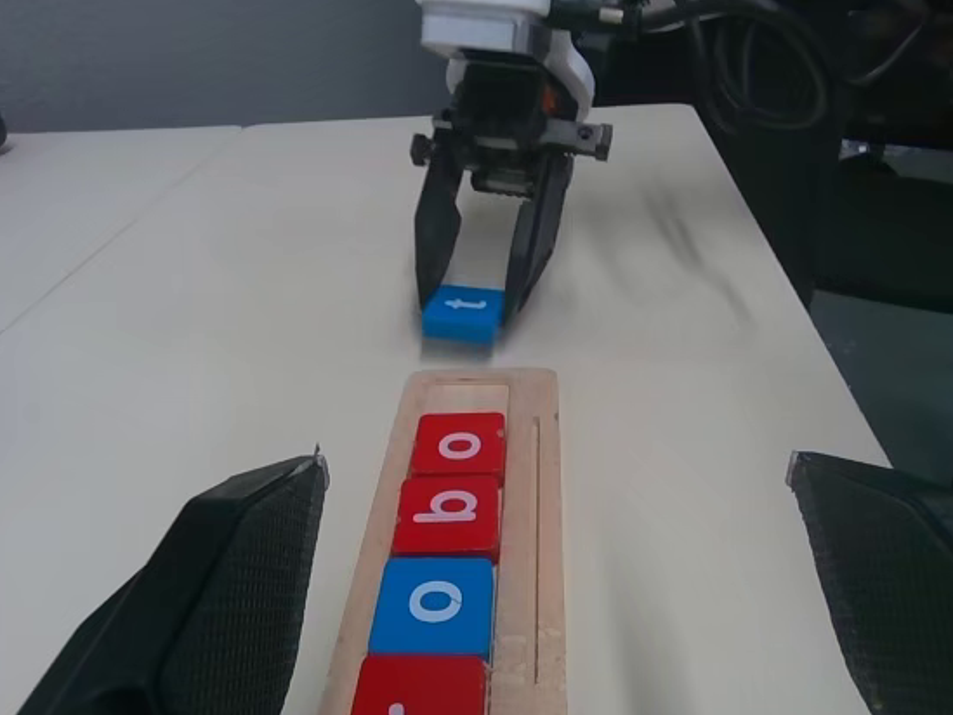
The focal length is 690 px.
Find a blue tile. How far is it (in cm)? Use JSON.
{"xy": [433, 608], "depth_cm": 18.1}
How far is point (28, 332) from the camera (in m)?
0.334
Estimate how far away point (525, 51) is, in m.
0.250
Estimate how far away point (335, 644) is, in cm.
18.1
